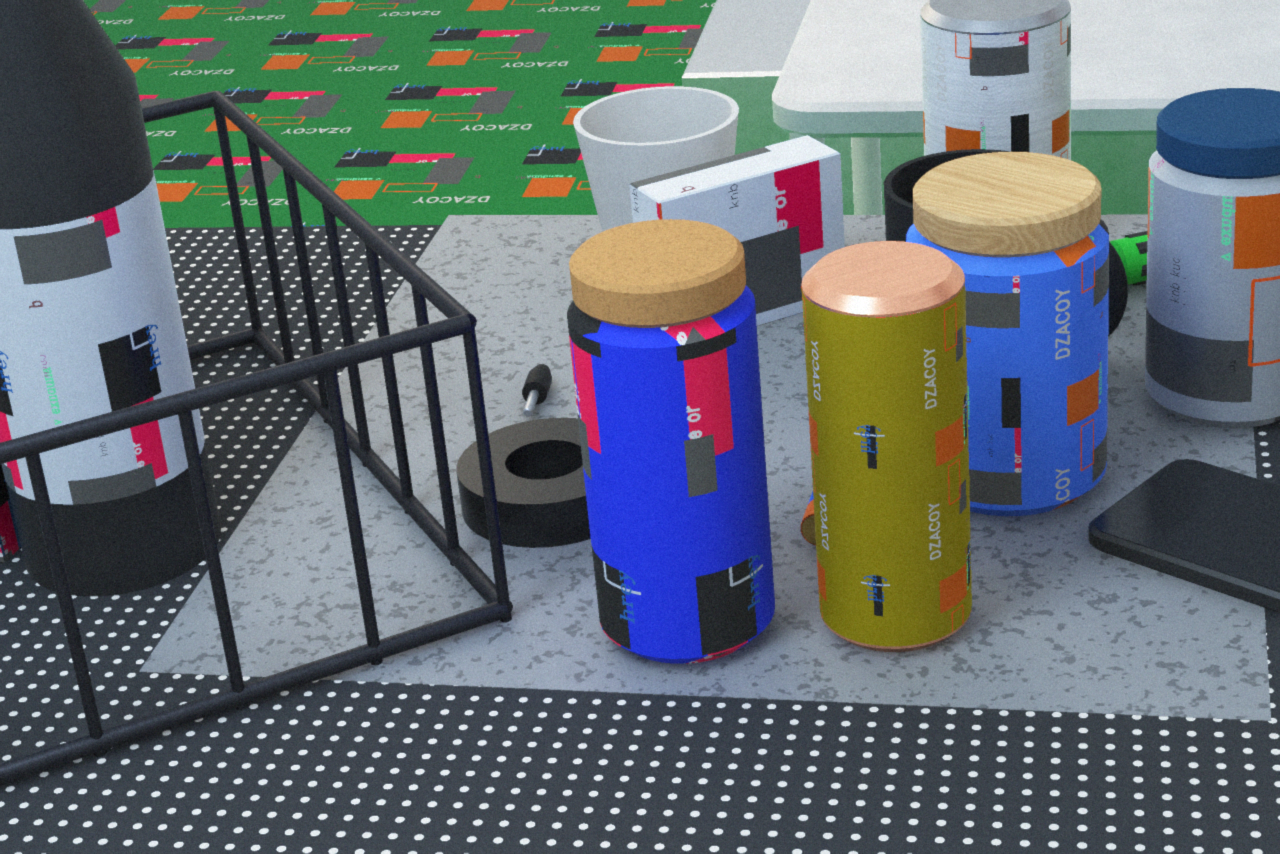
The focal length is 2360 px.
Q1. How much distance separates the camera from the can at (889, 443) in cm? Number only.
A1. 76.9

Q2. Kindly provide the distance between the can at (889, 443) and the jar at (672, 438). [cm] Number only.
A2. 7.1

Q3. Tell me how far it is between the plug at (536, 387) and the spot at pixel (1054, 101). [cm] Number only.
A3. 26.3

Q4. Distance of the jar at (672, 438) from the lens in cm? Number only.
A4. 76.9

Q5. What's farther from the viewpoint: the plug at (536, 387) or the spot at pixel (833, 469)?
A5. plug at (536, 387)

Q6. Of the spot at pixel (256, 811) and the spot at pixel (1054, 101), which is a longer way from the camera?
A6. spot at pixel (1054, 101)

Q7. Depth to the spot at pixel (1040, 489), please. [cm] Number only.
A7. 87.5

